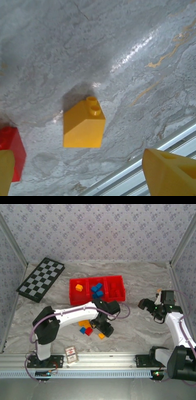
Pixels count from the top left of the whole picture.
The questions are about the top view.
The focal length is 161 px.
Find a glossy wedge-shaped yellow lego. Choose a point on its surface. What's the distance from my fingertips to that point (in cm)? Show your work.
Where the fingertips would meet: pixel (77, 158), depth ≈ 9.3 cm
Glossy wedge-shaped yellow lego: pixel (83, 126), depth ≈ 12.3 cm
Ahead = object depth - fingertip depth = 12.3 - 9.3 = 3.0 cm
Right of the fingertips ≈ 0.5 cm
Down from the fingertips ≈ -1.3 cm
Distance = sqrt(ahead^2 + right^2 + down^2) = sqrt(3.0^2 + 0.5^2 + (-1.3)^2) = 3.3 cm
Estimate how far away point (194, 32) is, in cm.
12.7
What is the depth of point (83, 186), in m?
0.20
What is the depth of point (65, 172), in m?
0.19
